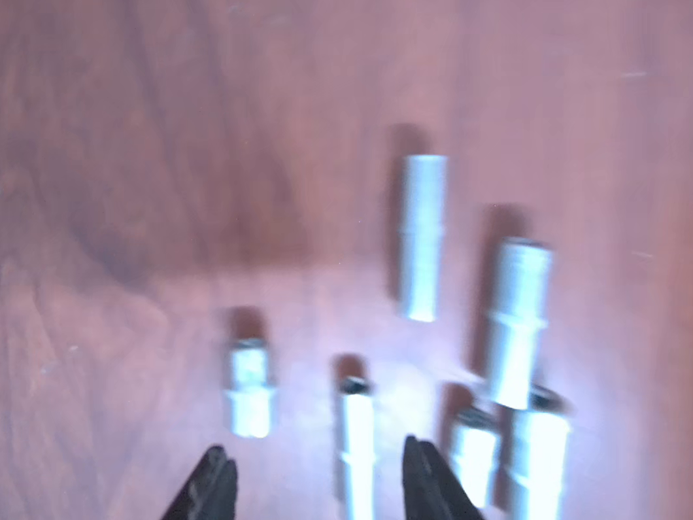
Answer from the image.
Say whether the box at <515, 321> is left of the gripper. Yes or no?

No.

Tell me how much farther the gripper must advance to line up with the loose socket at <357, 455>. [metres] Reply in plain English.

Counting only the direction the gripper points, the loose socket at <357, 455> is ahead of the jaw tips by 0.029 m.

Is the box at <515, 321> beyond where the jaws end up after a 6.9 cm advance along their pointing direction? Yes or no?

No.

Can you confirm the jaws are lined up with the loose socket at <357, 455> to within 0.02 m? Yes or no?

No.

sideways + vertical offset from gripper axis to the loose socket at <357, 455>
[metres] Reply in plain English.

In gripper coordinates, pointing the fingers straight at the loose socket at <357, 455> calls for a shift of 0.010 m right and 0.044 m down.

